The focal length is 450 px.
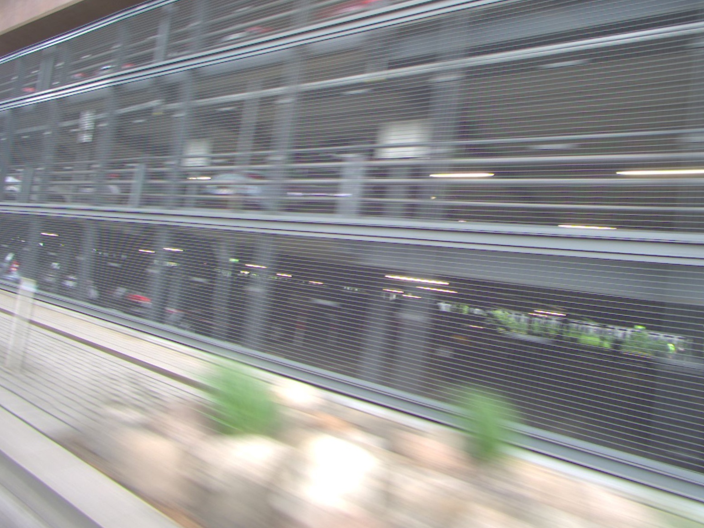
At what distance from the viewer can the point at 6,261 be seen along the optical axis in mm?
11414

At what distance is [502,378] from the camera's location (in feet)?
38.6

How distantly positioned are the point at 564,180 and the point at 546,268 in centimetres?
87

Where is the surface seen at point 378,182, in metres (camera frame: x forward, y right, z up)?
(5.66, 0.35, 0.98)

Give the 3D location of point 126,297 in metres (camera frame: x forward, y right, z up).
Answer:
(8.20, -3.90, -0.56)

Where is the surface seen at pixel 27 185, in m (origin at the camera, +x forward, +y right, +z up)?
(11.64, -7.80, 1.82)

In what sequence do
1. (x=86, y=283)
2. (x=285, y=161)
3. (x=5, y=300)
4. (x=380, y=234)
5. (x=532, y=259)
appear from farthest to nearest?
(x=5, y=300) → (x=86, y=283) → (x=285, y=161) → (x=380, y=234) → (x=532, y=259)

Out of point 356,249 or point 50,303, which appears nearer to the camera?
point 356,249

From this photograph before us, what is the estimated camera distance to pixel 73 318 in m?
9.12

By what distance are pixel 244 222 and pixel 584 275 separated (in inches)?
181

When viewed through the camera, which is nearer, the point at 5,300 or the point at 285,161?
the point at 285,161

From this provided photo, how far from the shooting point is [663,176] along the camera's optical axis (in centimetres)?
368

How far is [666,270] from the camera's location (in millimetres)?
3869

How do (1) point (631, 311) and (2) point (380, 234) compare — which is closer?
(1) point (631, 311)

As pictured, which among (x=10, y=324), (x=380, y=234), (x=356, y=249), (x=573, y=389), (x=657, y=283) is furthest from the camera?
(x=573, y=389)

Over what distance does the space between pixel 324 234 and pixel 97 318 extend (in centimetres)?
535

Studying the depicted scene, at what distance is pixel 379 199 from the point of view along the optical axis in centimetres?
561

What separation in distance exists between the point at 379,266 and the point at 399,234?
53 centimetres

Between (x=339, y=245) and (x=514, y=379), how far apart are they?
8460mm

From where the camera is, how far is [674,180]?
379 centimetres

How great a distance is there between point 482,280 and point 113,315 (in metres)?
6.82

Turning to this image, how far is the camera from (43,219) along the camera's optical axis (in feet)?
34.7

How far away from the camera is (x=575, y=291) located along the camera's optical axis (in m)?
4.18
